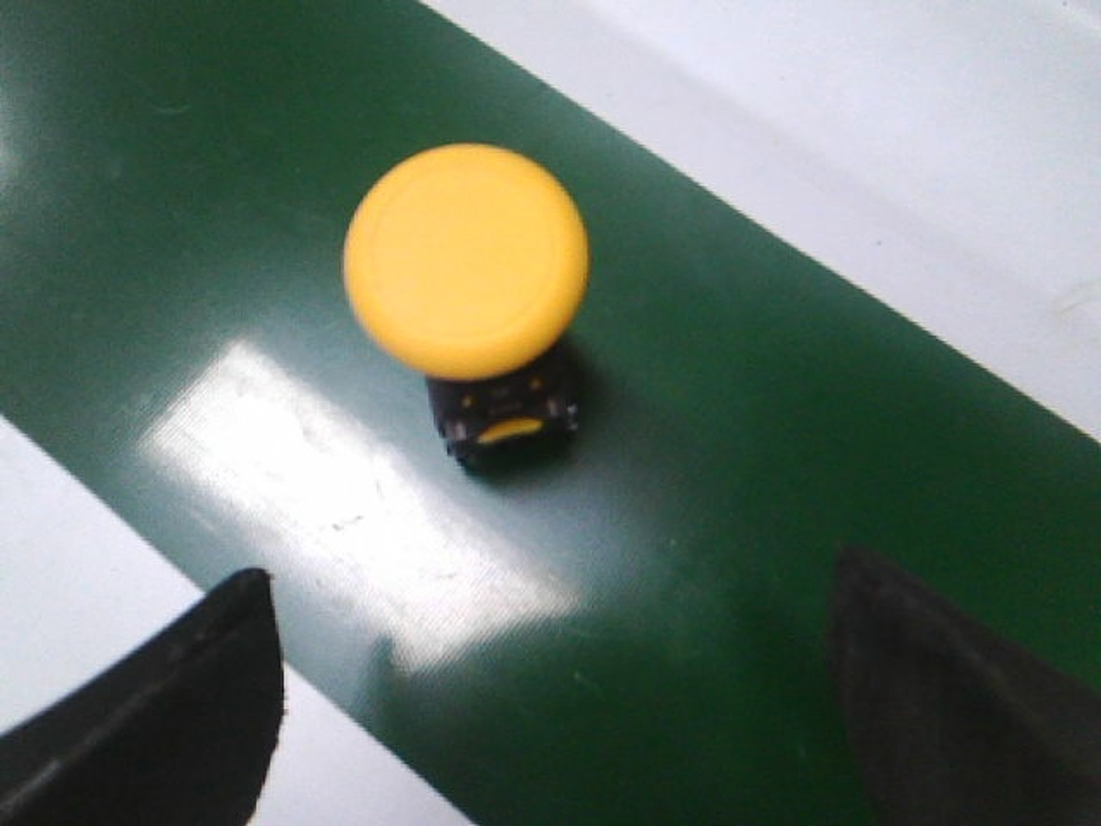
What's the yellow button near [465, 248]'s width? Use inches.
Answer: My estimate is 1.5 in.
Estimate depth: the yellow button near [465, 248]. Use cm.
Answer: Roughly 12.8 cm.
